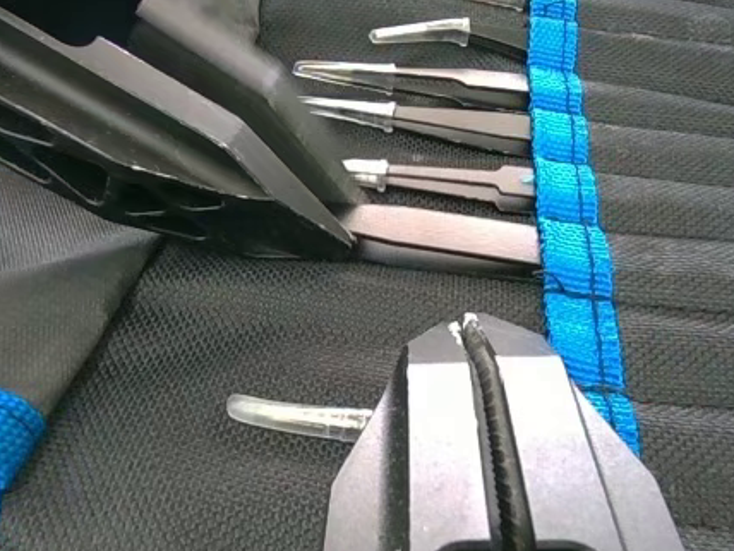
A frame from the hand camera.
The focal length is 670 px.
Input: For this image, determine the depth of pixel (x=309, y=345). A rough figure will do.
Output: ~12 cm
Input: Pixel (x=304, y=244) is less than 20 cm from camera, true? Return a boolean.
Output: True
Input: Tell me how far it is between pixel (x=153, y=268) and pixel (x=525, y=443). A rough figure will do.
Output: ~9 cm
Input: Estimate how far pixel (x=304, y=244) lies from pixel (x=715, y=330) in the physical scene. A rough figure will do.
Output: ~8 cm
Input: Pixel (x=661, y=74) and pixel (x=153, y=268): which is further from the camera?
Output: Pixel (x=661, y=74)
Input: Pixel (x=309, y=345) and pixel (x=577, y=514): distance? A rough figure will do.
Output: ~7 cm
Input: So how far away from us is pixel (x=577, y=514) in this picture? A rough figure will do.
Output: ~6 cm
